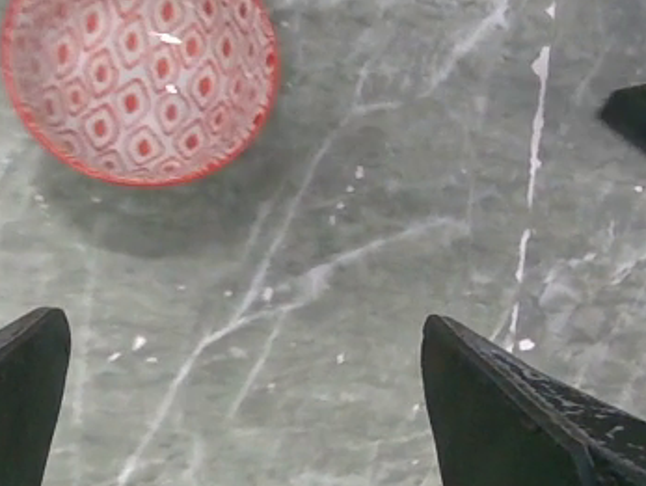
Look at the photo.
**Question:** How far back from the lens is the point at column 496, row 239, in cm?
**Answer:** Roughly 40.8 cm.

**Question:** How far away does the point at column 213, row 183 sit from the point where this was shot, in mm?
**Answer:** Roughly 363 mm.

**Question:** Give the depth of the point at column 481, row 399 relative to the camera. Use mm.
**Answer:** Roughly 112 mm.

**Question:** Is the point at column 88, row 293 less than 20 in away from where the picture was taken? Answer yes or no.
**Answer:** Yes.

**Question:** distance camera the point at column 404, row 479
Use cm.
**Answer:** Roughly 36.8 cm.

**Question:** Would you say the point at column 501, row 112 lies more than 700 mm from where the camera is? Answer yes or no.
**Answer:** No.

